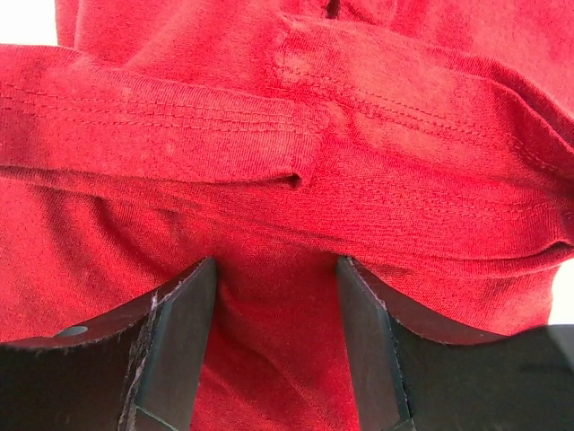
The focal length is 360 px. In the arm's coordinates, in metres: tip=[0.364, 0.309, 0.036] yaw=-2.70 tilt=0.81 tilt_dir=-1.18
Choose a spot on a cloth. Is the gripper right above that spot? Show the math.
Cloth: pixel (297, 118)
Spot straight below the gripper: (276, 263)
Offset right in the image ≈ 0.009 m
Offset up in the image ≈ 0.057 m
Image right, in the arm's axes = (cos(yaw), sin(yaw)) = (cos(-2.70), sin(-2.70)) = (-0.904, -0.427)
Image up, in the arm's axes = (-sin(yaw), cos(yaw)) = (0.427, -0.904)
Move = offset right × image right + offset up × image up = 0.009 × (-0.904, -0.427) + 0.057 × (0.427, -0.904) = (0.016, -0.055) m
Goal = tip + move = (0.364, 0.309) + (0.016, -0.055) = (0.380, 0.254) m
Length of the move = √(0.016² + (-0.055)²) = 0.057 m
Lined up (within 0.02 m)? 0.057 ≥ 0.02, so no
